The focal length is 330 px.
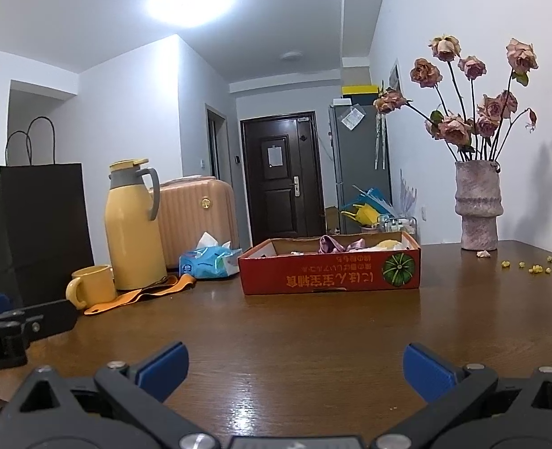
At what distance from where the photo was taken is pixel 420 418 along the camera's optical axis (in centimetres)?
5.7

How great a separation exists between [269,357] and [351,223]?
309.0 cm

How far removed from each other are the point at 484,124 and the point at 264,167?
180.24 inches

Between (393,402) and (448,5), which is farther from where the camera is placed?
(448,5)

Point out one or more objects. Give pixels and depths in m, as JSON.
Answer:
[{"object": "stone-coloured vase", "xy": [477, 207], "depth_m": 0.734}, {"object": "red cardboard box", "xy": [330, 275], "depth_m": 0.558}]

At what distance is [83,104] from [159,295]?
351.6 centimetres

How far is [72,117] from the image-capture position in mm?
3190

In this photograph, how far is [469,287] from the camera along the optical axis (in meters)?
0.49

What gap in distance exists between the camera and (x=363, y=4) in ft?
7.85

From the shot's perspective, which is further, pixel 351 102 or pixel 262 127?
pixel 262 127

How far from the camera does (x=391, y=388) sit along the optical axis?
0.26 m

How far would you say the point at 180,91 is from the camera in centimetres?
305.0

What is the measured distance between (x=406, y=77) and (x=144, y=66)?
251.7cm

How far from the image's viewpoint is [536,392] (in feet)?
0.18

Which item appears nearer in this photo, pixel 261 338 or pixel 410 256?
pixel 261 338

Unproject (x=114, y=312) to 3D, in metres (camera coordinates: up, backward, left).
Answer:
(-0.160, -0.574, 0.314)

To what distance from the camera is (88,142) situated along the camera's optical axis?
3170 millimetres

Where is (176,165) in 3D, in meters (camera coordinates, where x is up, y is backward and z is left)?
(0.574, -3.046, 0.938)
